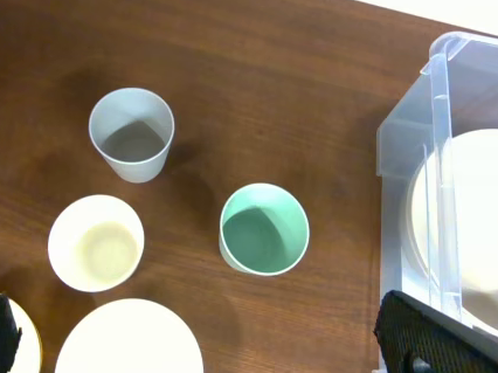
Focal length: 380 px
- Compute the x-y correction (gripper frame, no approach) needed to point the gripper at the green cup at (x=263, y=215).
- Go 0.064 m to the right and 0.130 m down.
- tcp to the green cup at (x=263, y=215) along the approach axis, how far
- Estimated 0.261 m.
